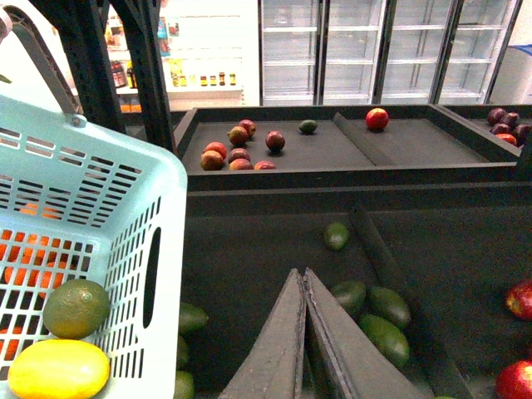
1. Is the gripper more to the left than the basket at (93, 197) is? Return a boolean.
false
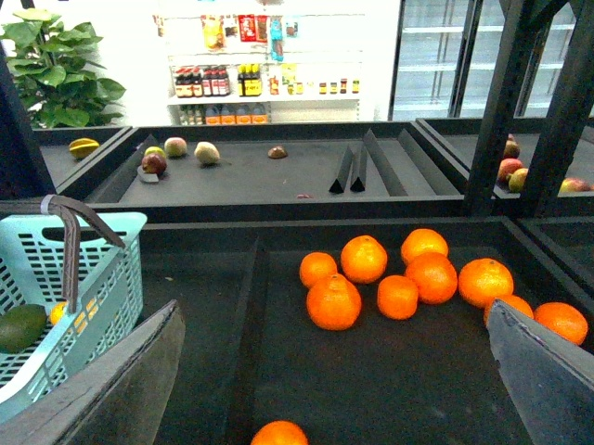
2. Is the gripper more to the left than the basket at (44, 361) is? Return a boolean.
false
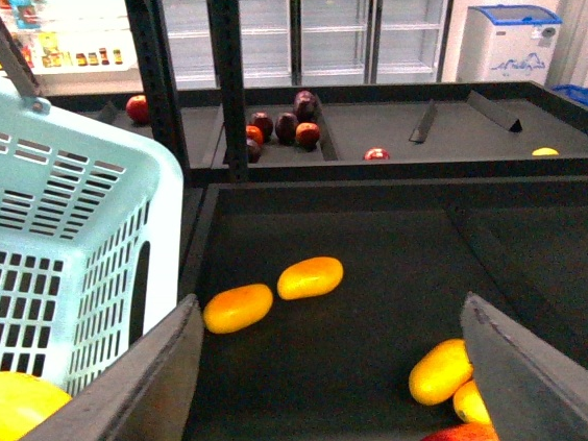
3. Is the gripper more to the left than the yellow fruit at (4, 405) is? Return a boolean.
false
